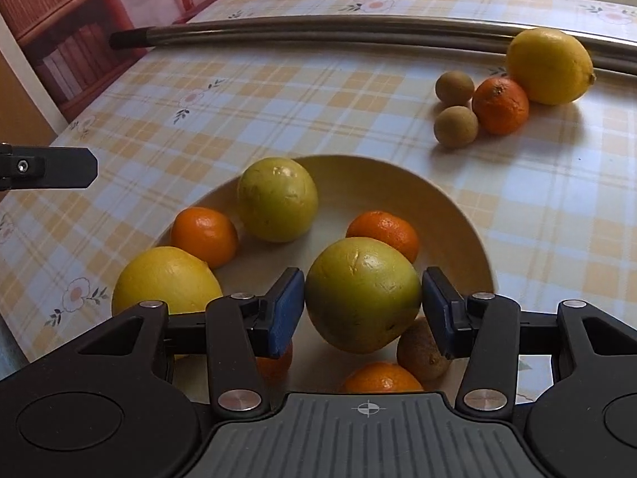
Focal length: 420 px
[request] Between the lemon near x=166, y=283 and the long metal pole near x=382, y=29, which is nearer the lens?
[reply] the lemon
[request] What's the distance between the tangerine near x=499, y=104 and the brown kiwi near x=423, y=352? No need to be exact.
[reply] 162 mm
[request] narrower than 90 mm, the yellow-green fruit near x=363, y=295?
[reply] yes
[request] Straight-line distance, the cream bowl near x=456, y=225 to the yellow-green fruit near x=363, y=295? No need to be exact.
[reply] 87 mm
